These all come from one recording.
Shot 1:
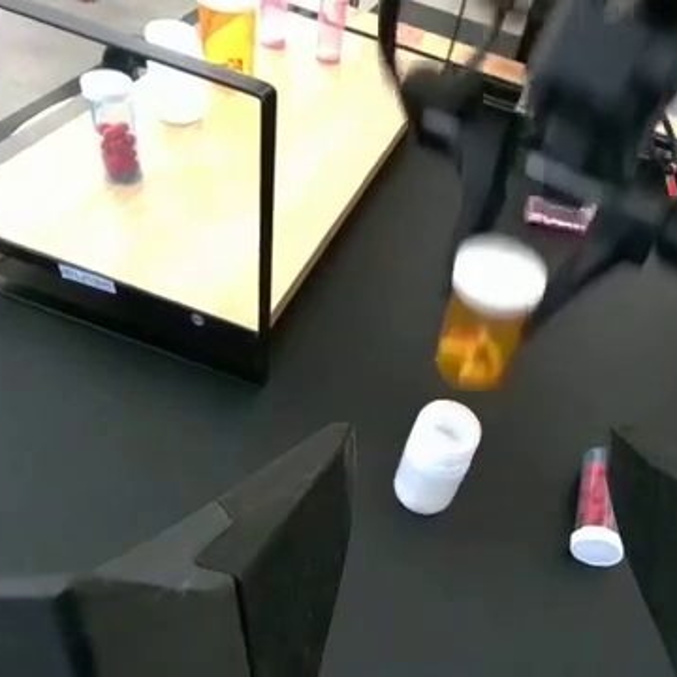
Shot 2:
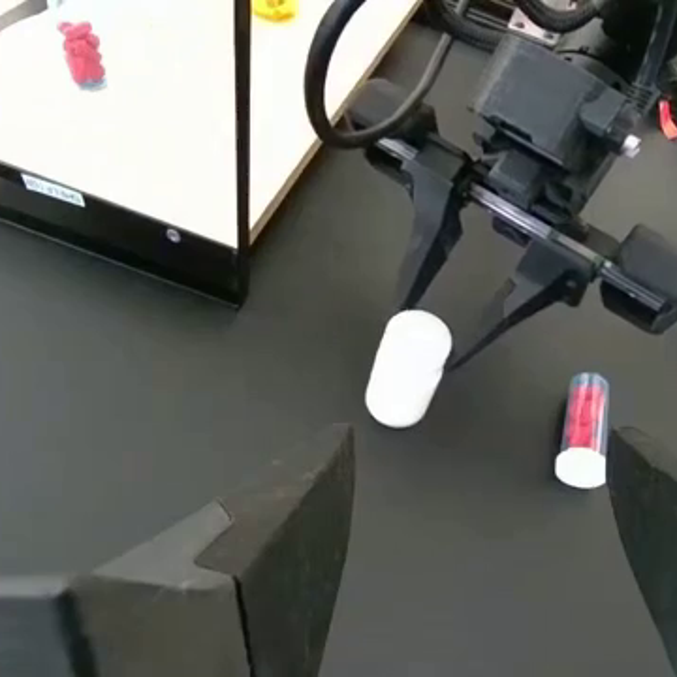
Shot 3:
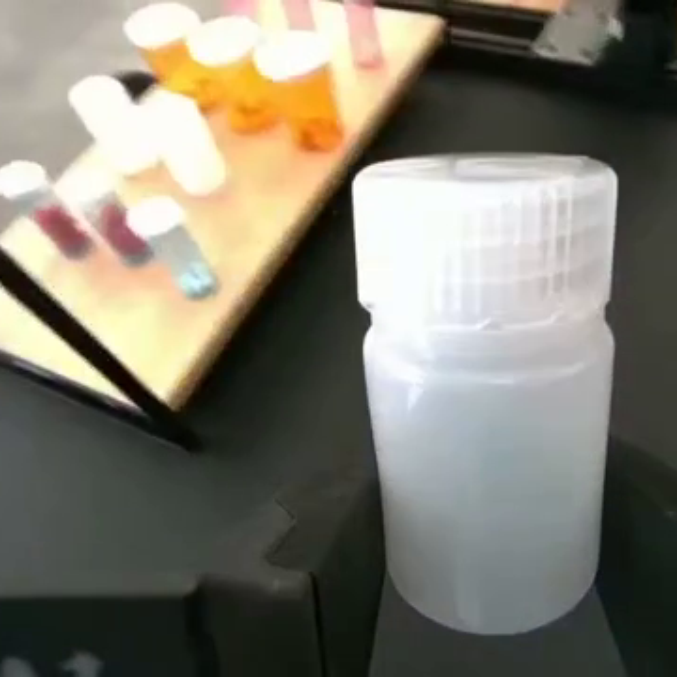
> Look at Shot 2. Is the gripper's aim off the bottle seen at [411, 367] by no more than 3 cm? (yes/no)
No.
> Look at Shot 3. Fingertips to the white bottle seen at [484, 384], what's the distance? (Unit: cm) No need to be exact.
~4 cm.
